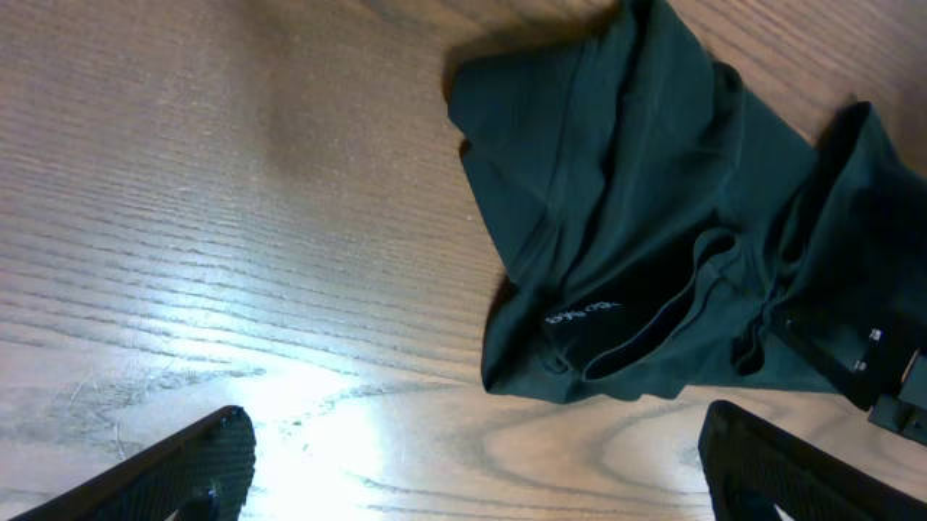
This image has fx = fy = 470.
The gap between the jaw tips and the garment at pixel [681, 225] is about 24.4 centimetres.
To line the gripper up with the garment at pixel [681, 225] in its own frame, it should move 13.3 centimetres to the right and 3.6 centimetres down.
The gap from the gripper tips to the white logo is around 19.9 centimetres.
